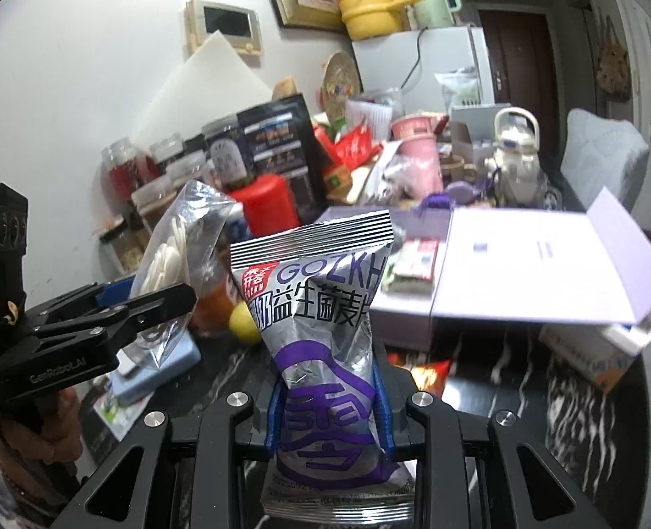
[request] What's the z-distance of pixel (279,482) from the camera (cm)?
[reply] Approximately 8.4 cm.
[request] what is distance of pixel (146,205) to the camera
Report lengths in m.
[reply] Approximately 0.297 m.
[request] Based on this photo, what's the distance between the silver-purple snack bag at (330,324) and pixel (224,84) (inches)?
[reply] Approximately 25.1 in.
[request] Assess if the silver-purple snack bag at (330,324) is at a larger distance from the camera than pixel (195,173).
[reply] No.
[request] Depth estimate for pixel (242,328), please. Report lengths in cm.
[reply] Approximately 32.9 cm.
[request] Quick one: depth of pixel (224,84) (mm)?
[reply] Approximately 512 mm.
